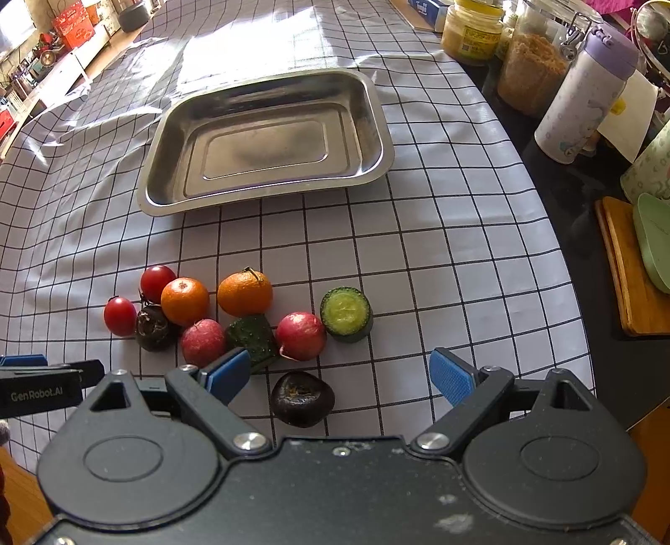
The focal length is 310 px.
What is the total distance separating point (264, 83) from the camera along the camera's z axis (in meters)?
0.314

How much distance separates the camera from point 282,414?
195mm

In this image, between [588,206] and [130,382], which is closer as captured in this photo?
[130,382]

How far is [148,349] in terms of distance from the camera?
0.223 m

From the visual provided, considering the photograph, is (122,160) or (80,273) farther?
(122,160)

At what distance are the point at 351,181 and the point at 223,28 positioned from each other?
51.5 centimetres

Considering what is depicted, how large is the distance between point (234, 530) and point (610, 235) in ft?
1.336

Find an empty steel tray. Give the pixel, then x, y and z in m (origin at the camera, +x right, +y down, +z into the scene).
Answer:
(268, 193), at (-0.063, -0.068, 0.251)

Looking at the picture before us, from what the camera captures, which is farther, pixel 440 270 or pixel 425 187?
pixel 425 187

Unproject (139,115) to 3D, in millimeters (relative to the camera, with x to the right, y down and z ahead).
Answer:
(-303, -238, 346)

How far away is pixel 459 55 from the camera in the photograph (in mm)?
364

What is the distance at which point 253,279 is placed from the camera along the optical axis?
0.223 meters

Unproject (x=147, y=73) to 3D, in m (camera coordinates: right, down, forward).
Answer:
(-0.366, -0.375, 0.406)

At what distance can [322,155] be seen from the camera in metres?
0.306

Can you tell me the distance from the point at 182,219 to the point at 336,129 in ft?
0.623

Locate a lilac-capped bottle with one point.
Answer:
[584, 90]

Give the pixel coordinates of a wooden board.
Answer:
(632,268)

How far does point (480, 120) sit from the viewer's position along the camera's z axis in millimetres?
326

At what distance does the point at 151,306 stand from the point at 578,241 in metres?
0.426

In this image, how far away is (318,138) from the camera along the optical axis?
1.034ft
